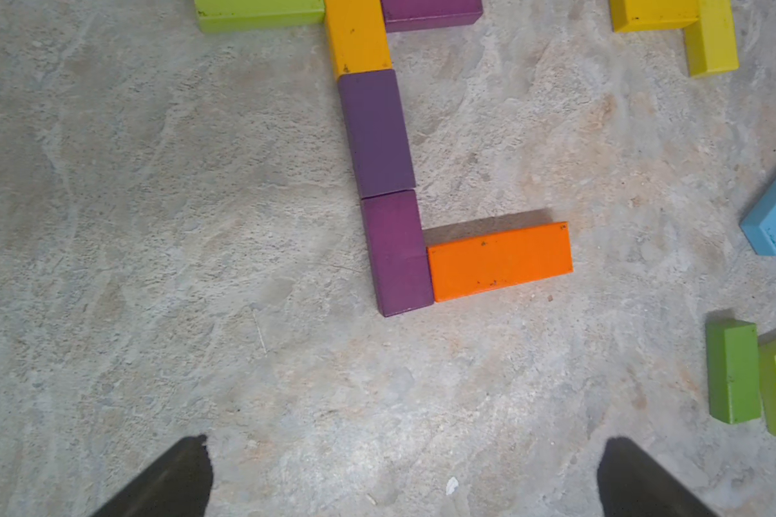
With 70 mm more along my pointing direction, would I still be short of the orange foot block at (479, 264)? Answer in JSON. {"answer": true}
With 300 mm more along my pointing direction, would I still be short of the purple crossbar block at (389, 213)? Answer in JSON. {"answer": false}
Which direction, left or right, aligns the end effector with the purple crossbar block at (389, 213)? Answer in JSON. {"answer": "left"}
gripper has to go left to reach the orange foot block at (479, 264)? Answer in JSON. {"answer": false}
